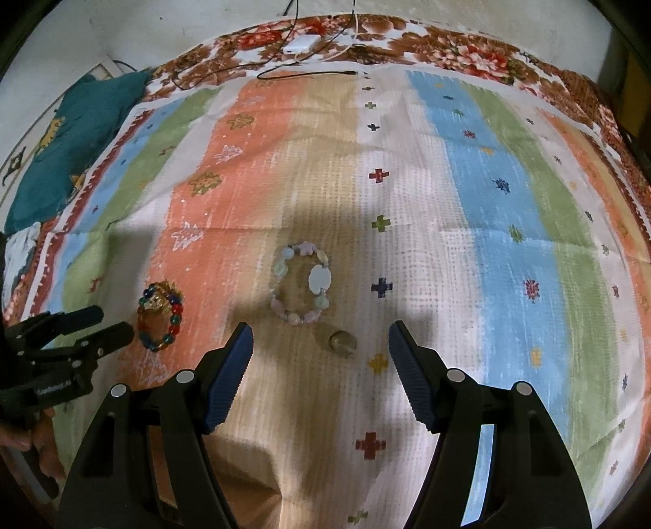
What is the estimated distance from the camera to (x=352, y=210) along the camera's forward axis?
0.223 metres

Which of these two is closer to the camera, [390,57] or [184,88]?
[390,57]

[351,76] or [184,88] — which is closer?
[351,76]

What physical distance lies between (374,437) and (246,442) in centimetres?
9.0

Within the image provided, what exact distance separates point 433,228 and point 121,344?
0.888ft

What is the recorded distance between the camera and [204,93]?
412 mm

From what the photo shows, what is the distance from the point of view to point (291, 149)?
10.55 inches

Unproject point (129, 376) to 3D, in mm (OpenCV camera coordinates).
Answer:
(-183, 103, 163)

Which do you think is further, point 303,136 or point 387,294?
point 303,136

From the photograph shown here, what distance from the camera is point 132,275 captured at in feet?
0.707

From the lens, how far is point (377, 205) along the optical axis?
0.220 metres

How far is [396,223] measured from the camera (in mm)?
208

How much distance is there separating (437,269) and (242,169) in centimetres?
22.6

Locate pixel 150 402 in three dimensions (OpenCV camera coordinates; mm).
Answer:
(-61, 47, 61)

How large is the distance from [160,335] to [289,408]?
13.1 cm

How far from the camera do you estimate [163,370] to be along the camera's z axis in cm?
16.9

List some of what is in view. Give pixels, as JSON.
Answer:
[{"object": "ring", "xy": [341, 343]}, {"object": "pale bracelet", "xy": [303, 282]}]

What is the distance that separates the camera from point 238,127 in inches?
12.21
